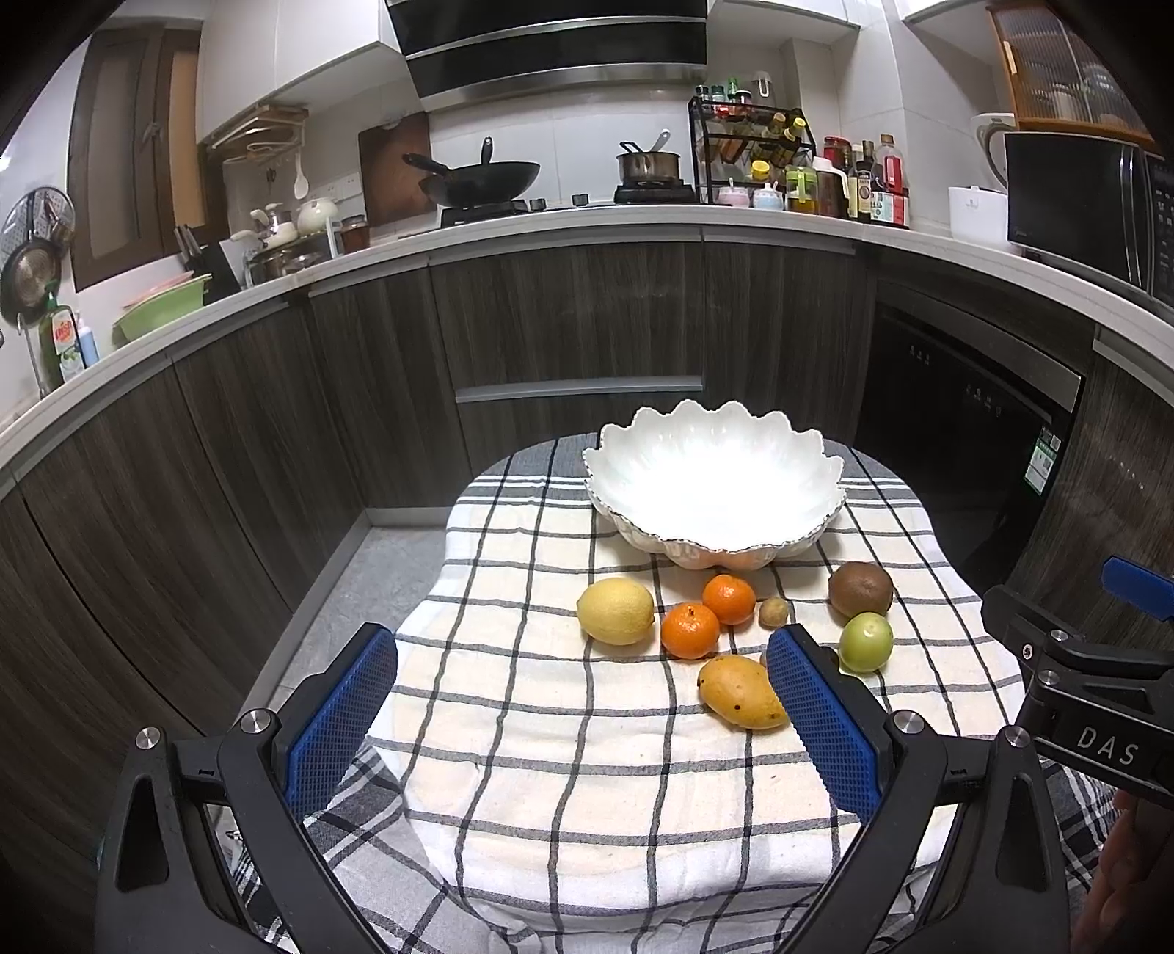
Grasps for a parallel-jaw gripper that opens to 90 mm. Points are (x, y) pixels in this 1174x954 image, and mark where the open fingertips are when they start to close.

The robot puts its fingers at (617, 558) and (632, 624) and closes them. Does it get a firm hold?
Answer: No

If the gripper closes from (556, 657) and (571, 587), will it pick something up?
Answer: No

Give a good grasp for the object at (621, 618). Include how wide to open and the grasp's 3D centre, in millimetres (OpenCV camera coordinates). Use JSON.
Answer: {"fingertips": [[572, 610], [660, 628]], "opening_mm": 75, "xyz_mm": [27, 98, 358]}

